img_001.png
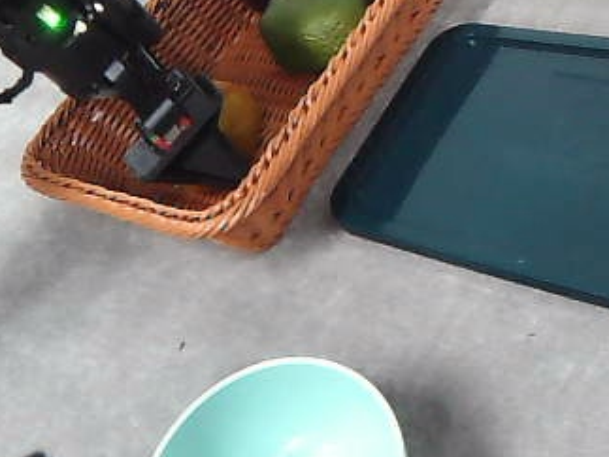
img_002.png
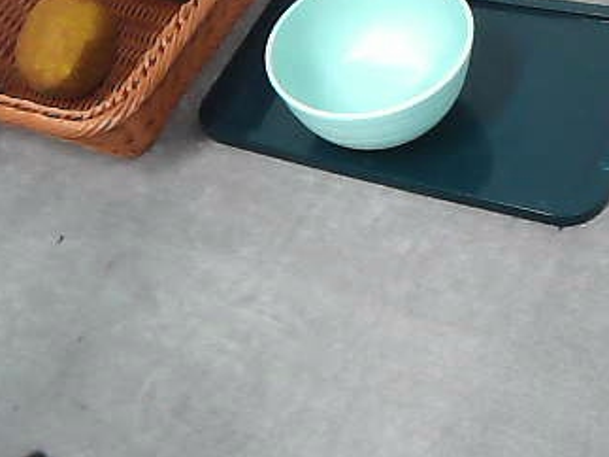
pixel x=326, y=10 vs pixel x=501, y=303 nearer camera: Pixel x=501, y=303.
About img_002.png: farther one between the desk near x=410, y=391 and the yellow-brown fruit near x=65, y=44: The yellow-brown fruit.
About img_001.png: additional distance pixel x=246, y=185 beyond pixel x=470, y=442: 6.9cm.
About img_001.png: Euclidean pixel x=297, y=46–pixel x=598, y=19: 18.0cm.
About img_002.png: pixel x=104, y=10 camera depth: 58.7cm.
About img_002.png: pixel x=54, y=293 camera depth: 51.3cm.
